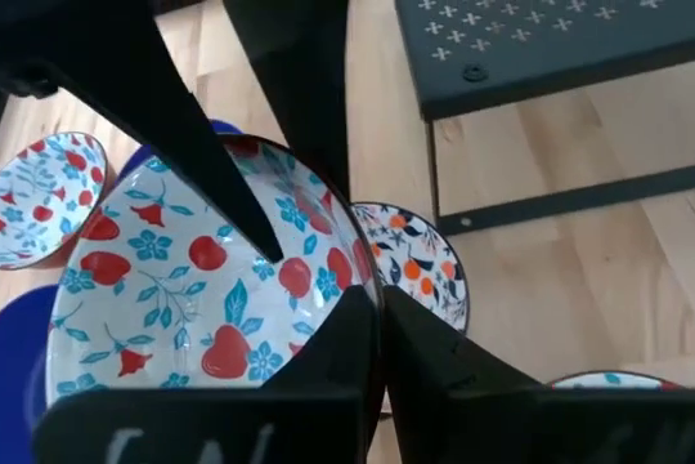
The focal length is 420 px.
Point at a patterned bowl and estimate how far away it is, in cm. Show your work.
Pixel: (43, 195)
Endpoints: (3, 268), (76, 133)
Span in the image = sqrt((76 - 3)^2 + (268 - 133)^2) = 153 px
Physical span: about 11.9 cm
Distance from the camera = focal length * physical span / span in the image = 420 * 11.9 / 153 = 32.7 cm
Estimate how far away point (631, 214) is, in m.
0.261
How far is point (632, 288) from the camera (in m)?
0.244
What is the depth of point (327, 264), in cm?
13.4
